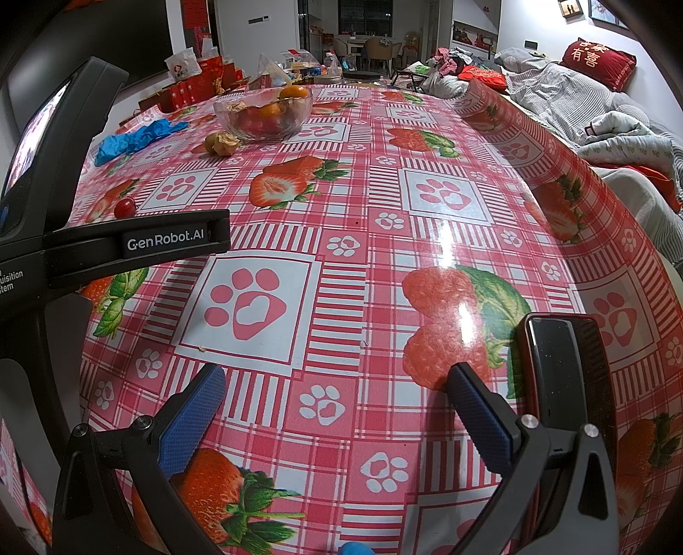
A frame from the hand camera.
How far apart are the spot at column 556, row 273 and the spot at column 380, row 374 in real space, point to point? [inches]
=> 6.3
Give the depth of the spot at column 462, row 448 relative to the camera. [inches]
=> 3.6
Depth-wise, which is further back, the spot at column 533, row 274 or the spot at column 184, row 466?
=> spot at column 533, row 274
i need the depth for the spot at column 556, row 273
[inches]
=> 5.8
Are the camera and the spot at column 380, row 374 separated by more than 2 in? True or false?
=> True.
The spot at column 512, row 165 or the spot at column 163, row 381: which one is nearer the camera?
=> spot at column 163, row 381
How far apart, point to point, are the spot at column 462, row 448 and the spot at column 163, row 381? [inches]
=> 5.8
